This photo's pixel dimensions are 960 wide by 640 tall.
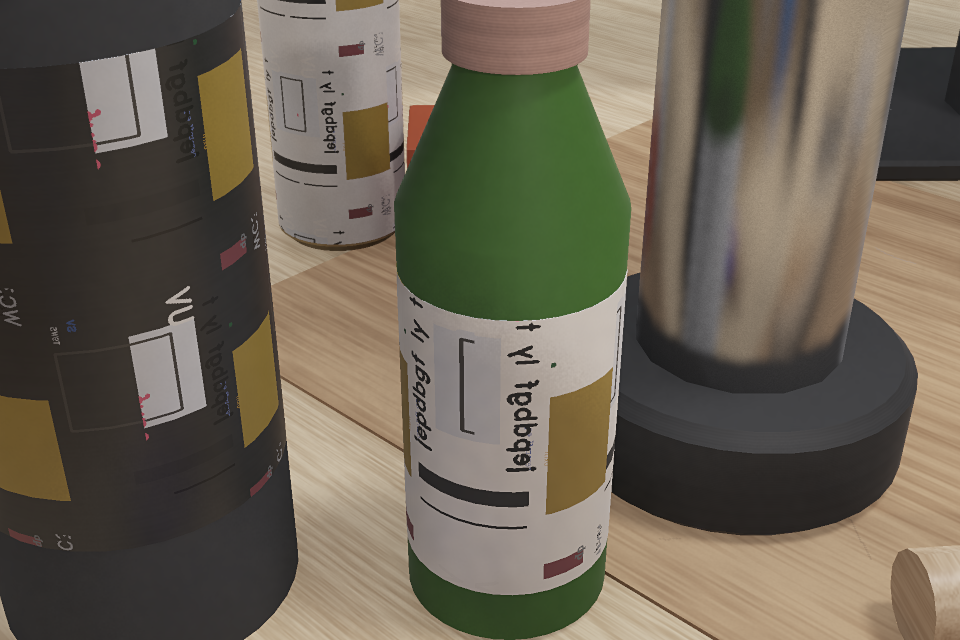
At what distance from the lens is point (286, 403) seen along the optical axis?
0.378 meters

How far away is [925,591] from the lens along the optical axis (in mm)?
273

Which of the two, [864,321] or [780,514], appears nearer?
[780,514]

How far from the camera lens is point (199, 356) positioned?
0.806 feet

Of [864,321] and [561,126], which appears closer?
[561,126]

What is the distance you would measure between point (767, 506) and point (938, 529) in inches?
2.07

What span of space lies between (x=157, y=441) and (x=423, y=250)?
0.070 m

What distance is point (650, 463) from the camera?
1.033 ft

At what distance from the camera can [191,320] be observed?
0.241m

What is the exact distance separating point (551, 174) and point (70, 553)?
13.5cm

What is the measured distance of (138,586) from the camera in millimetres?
265

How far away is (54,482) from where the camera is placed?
248 mm

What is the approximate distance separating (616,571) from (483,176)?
5.00 inches

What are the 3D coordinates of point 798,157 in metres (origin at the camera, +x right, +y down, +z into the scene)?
(0.077, -0.040, 0.283)

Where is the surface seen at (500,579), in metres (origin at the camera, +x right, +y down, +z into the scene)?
(0.005, 0.062, 0.277)

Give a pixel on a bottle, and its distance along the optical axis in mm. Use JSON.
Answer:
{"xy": [510, 325], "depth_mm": 241}

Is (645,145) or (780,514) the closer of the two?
(780,514)

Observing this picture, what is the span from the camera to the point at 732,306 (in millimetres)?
306
